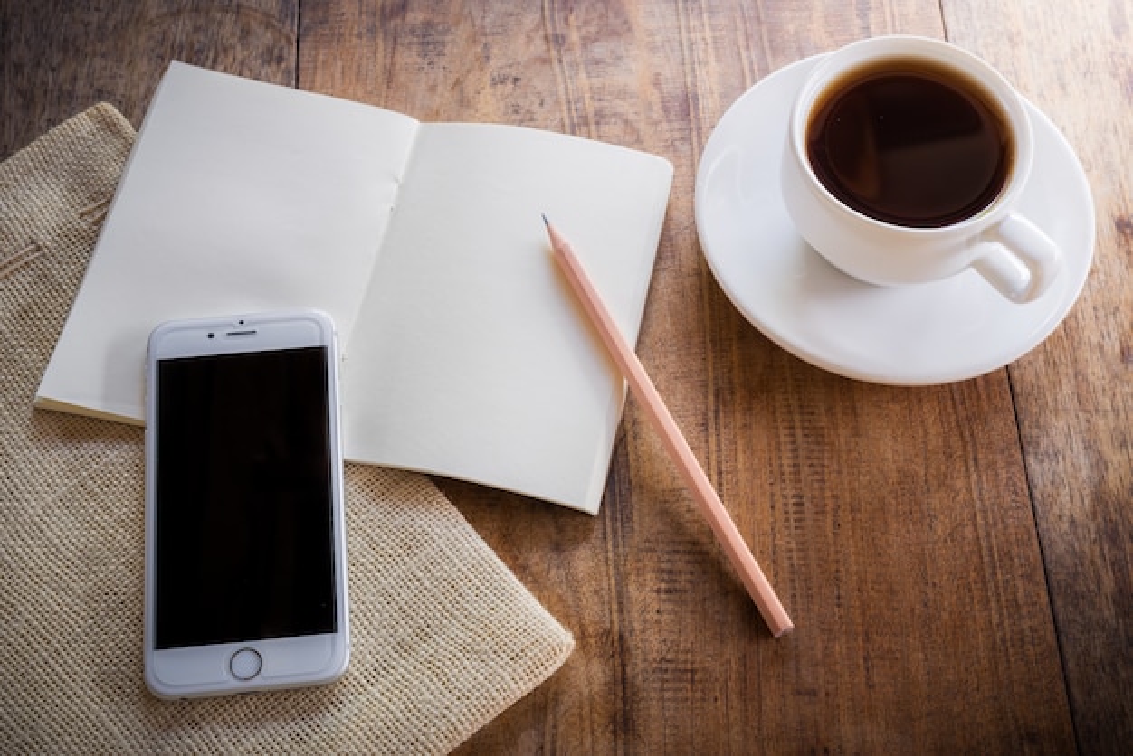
Input: is the camera less than 100 centimetres away from the black coffee
A: No B: Yes
Output: B
Input: is the camera less than 40 centimetres away from the white coffee cup
A: No B: Yes
Output: A
Input: is the camera less than 30 centimetres away from the sharpened pencil at (674, 440)
A: Yes B: No
Output: B
Input: is the camera less than 30 centimetres away from the white smartphone
A: No B: Yes
Output: A
Input: is the camera less than 100 centimetres away from the surface at (1061, 570)
A: Yes B: No
Output: A
Input: is the camera less than 100 centimetres away from the white saucer
A: No B: Yes
Output: B
Input: Is the open notebook less than 40 centimetres out from the lens?
A: Yes B: No
Output: B
Input: What depth would a depth sensor at the camera report for the surface at (247, 234)?
A: 62.6 centimetres B: 30.6 centimetres
Output: A
